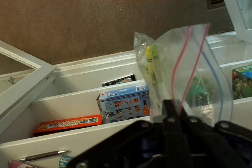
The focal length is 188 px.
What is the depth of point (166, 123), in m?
0.125
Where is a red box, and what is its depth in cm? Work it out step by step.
Position in the image: (70, 124)
Edges: (35, 129), (102, 118)
Size in the image = √((102 − 35)² + (129 − 118)²) = 68 px
Real size ≈ 27.5 cm
Distance from the camera = focal length × real size / size in the image = 188 × 27.5 / 68 = 76.0 cm
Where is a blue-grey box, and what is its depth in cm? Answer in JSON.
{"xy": [124, 105], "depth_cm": 72.6}
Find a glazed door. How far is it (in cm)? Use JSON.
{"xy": [13, 99], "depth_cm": 64.3}
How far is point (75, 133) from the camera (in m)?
0.496
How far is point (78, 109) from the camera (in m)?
0.795
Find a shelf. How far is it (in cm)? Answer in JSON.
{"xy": [60, 108], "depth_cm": 78.7}
